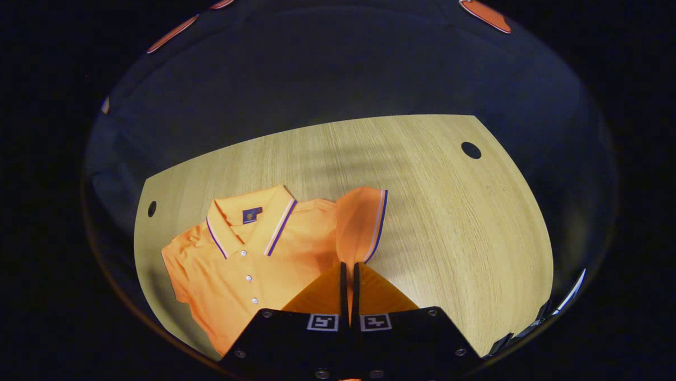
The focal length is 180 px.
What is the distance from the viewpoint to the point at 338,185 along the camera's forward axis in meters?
0.29

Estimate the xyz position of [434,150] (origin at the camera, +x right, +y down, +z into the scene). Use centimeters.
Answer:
(18.8, -8.9, 31.1)

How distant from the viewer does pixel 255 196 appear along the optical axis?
0.29 metres

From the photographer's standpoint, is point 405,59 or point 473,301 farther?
point 405,59

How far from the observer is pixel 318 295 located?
0.313 ft

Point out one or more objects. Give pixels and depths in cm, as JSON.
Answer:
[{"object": "orange shirt", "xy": [249, 264], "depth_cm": 23.4}, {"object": "pale wood-grain counter", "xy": [435, 219], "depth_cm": 24.8}]

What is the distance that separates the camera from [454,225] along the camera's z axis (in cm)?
24.1

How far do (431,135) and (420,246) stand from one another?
0.26m

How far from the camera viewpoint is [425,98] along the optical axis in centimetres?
31.4

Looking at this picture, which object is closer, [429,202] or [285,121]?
[429,202]

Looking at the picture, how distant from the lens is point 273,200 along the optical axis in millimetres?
277

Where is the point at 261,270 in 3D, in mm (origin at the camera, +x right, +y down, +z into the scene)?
(-116, 135, 230)

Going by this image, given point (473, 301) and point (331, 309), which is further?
point (473, 301)

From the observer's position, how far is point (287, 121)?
34.5cm

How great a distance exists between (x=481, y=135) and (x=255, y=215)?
55.2cm

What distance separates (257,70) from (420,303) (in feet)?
1.55

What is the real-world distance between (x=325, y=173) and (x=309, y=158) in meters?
0.05

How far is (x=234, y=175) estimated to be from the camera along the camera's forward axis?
323 mm
